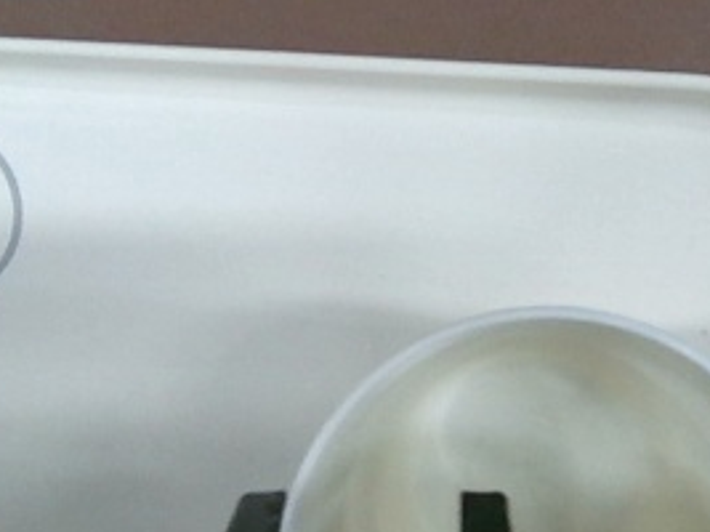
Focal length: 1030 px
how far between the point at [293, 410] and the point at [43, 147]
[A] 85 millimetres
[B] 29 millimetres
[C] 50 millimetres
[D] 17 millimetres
[A]

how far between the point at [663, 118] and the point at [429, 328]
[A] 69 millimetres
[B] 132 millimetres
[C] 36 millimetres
[A]

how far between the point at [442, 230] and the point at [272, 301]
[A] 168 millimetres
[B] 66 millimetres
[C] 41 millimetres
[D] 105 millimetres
[C]

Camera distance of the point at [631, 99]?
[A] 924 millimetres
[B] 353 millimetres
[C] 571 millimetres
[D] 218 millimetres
[D]

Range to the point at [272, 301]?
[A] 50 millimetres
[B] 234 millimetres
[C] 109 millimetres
[B]

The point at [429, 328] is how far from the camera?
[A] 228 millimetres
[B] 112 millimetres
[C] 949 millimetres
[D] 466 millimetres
[A]

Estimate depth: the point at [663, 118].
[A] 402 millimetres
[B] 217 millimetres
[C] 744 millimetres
[B]

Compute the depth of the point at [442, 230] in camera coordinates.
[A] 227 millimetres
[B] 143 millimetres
[A]

